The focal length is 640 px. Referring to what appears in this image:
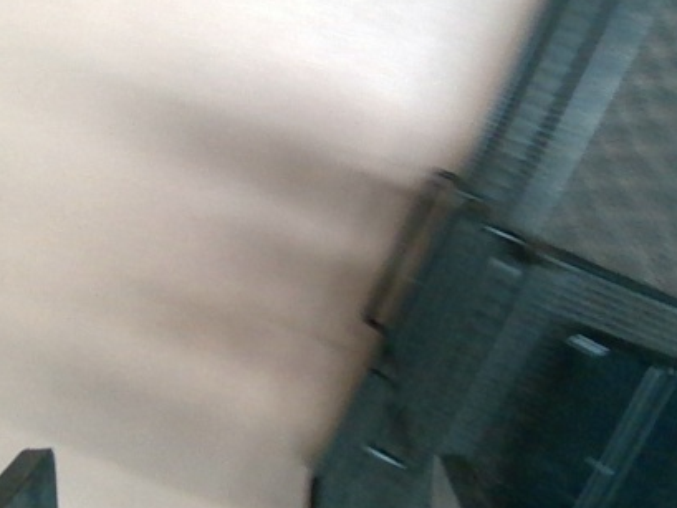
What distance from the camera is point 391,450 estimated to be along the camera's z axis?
23.1cm

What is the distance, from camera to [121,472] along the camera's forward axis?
1.231ft

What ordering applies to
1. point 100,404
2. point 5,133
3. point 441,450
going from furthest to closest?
point 100,404 → point 5,133 → point 441,450

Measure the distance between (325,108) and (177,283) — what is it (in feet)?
0.402

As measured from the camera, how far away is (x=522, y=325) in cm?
21.2

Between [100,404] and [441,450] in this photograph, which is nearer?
[441,450]

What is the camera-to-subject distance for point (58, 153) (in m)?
0.322

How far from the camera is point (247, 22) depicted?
30.8 cm

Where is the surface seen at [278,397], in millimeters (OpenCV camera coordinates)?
(-34, 82, 364)

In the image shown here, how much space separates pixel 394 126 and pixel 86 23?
0.162 m

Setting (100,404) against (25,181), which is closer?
(25,181)

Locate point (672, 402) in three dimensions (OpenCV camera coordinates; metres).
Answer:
(0.113, 0.050, 0.226)

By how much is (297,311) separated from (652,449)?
0.595 ft

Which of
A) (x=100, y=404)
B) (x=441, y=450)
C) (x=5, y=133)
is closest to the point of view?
(x=441, y=450)

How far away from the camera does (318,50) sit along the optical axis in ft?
1.028

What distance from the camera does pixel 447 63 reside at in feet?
1.040

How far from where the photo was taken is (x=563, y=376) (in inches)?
8.65

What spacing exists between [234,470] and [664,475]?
23.2 centimetres

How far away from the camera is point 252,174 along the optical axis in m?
0.329

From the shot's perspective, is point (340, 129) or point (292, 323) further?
point (292, 323)

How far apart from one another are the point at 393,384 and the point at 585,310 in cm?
8.9

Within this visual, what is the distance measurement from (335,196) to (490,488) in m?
0.162

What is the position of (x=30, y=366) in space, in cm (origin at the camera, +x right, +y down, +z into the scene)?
(-17.6, 6.5, 35.5)
